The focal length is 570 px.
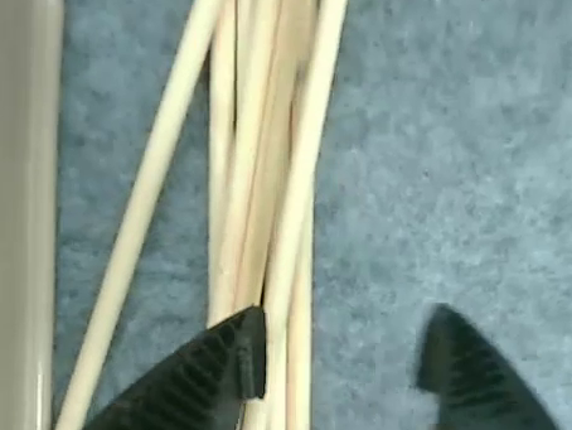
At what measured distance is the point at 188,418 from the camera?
0.096 metres

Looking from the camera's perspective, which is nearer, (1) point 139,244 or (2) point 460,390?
(2) point 460,390

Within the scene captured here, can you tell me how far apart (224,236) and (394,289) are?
0.146 ft

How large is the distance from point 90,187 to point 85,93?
2.3 cm

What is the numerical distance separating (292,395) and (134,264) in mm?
50

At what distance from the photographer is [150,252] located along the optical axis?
0.479 ft

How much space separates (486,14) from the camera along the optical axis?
0.137m

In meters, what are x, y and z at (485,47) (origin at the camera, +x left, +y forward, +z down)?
(-0.048, 0.137, -0.041)

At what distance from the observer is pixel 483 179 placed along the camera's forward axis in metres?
0.138

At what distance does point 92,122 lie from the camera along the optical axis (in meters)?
0.146

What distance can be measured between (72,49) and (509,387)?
0.126 meters

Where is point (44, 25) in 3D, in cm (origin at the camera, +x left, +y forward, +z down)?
(5.9, 14.4, -4.7)

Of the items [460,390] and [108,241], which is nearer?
[460,390]

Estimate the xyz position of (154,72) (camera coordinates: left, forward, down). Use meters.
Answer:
(0.033, 0.144, -0.035)

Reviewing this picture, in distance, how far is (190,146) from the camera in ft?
0.473

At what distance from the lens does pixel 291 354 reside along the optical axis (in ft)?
0.439

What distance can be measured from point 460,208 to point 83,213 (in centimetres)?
9.5

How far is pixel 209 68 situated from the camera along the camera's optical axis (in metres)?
0.143

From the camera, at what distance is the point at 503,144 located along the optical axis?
0.138 metres

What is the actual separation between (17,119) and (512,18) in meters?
0.123
